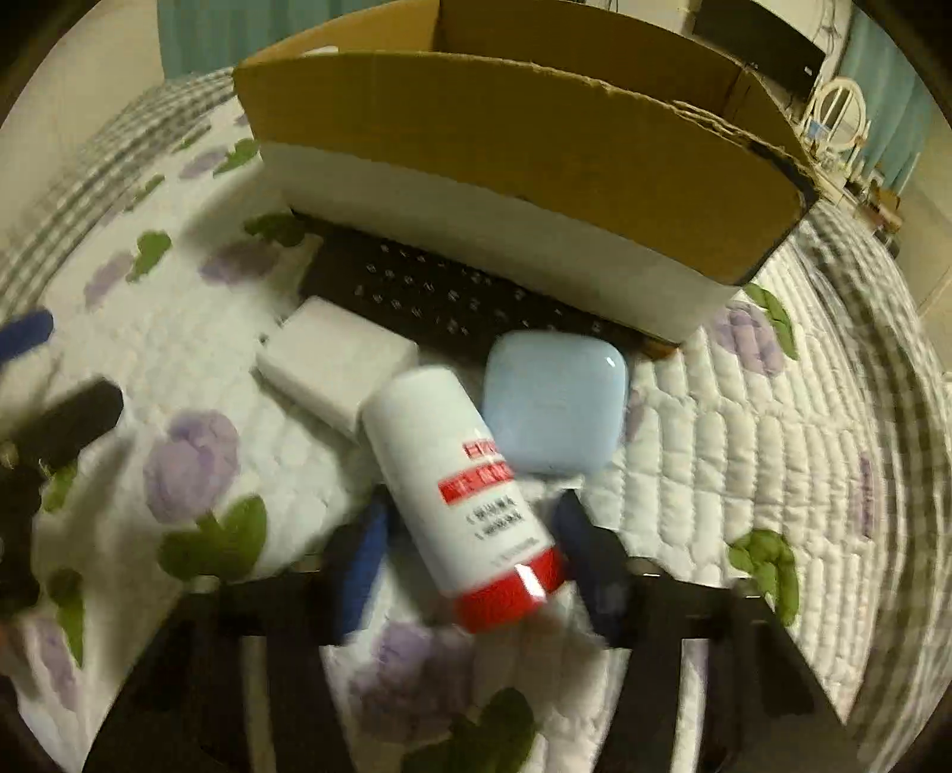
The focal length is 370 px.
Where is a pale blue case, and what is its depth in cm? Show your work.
Location: (554, 402)
Edges: (545, 481), (562, 332)
Span in pixels = sqrt((562 - 545)**2 + (481 - 332)**2) = 150 px
Physical span ~ 5.2 cm
Distance = focal length * physical span / span in pixels = 370 * 5.2 / 150 = 12.8 cm
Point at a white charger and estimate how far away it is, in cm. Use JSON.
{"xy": [337, 363], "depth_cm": 12.2}
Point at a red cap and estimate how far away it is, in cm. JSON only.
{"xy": [508, 594], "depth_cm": 8.1}
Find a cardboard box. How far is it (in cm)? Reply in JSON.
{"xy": [536, 137], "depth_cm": 8.1}
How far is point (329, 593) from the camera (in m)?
0.069
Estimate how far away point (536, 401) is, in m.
0.118
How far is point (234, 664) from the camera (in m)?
0.047
